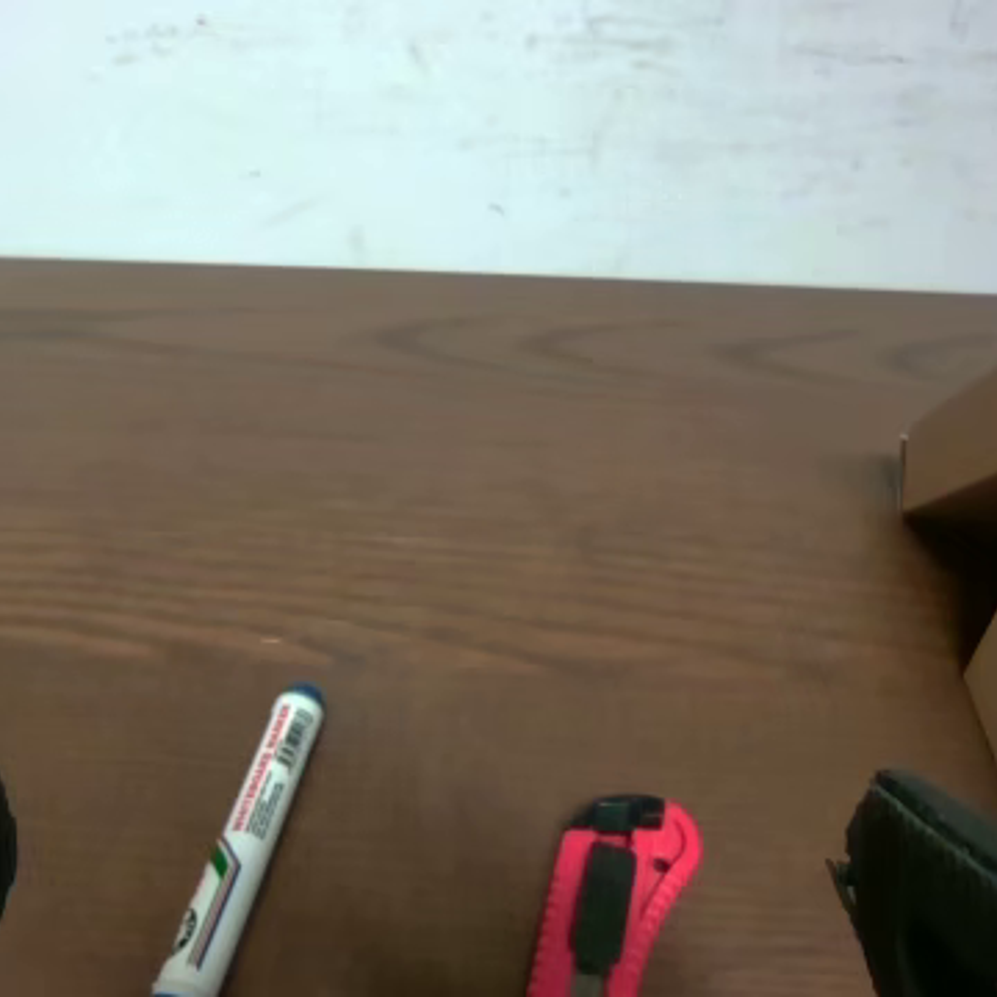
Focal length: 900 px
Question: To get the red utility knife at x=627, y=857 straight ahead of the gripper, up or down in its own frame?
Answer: Move down.

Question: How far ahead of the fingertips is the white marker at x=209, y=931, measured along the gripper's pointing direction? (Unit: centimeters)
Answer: About 8.1 centimeters along the axis.

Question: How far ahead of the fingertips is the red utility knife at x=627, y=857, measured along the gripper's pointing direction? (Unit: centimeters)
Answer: About 10.4 centimeters along the axis.

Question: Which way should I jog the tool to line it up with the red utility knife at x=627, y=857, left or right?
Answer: The answer is right.

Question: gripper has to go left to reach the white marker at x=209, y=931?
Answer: yes

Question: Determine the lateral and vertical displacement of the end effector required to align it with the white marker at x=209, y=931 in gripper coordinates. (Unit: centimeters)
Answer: It's 5.2 centimeters left and 12.1 centimeters down.

